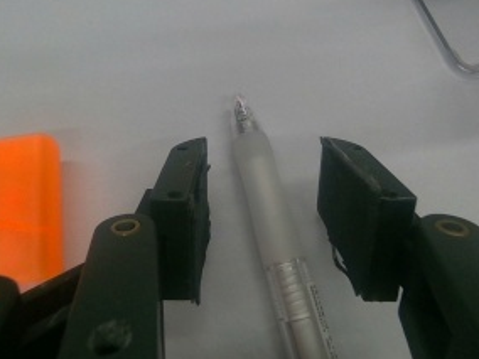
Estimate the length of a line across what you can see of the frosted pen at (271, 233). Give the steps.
Actual span ≈ 1.0 cm
Edges: (256, 238), (292, 228)
Apparent span = √((292 − 256)² + (238 − 228)²) = 37 px
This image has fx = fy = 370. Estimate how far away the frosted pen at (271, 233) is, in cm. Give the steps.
Distance = focal length × actual span / apparent span = 370 × 1.0 / 37 = 10.0 cm
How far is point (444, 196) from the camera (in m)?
0.115
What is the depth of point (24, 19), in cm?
13.8
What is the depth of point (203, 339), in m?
0.096
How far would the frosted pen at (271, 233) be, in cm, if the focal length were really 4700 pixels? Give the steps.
Distance = focal length × actual span / apparent span = 4700 × 1.0 / 37 = 127.0 cm
